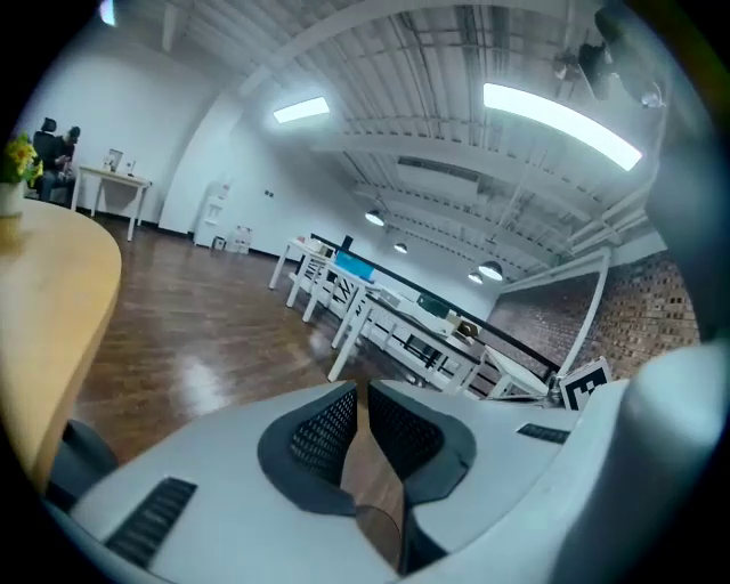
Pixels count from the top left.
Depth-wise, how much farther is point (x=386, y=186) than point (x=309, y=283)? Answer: Approximately 1.15 m.
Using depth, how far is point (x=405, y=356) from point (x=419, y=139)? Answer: Approximately 3.00 m.
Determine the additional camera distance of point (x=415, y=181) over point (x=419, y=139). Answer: Approximately 0.76 m.
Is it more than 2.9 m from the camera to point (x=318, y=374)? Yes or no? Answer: No.
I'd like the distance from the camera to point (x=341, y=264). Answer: Approximately 1.74 m.
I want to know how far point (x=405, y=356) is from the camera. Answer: Approximately 2.08 m.
